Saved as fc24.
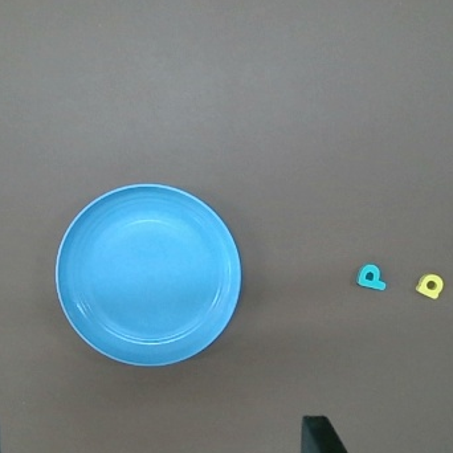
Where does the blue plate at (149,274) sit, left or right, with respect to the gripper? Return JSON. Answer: {"result": "left"}
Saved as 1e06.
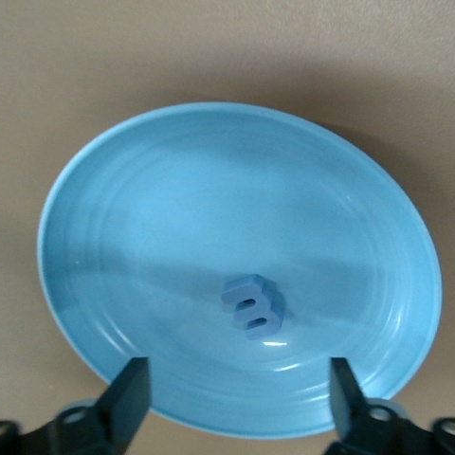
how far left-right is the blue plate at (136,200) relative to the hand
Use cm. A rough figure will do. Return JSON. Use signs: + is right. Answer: {"right_cm": -5}
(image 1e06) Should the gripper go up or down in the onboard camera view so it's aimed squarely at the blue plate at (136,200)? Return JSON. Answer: {"result": "up"}
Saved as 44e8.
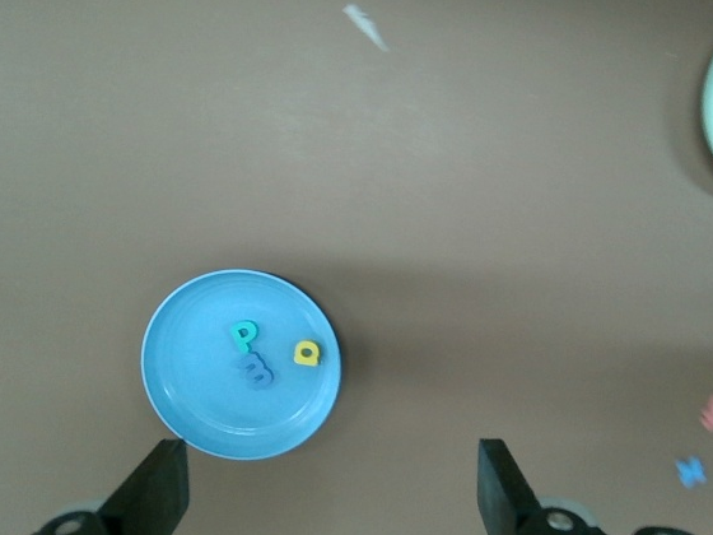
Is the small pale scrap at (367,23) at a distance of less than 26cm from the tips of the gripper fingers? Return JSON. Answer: {"result": false}
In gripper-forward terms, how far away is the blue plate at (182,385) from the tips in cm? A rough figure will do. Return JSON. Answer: {"result_cm": 34}
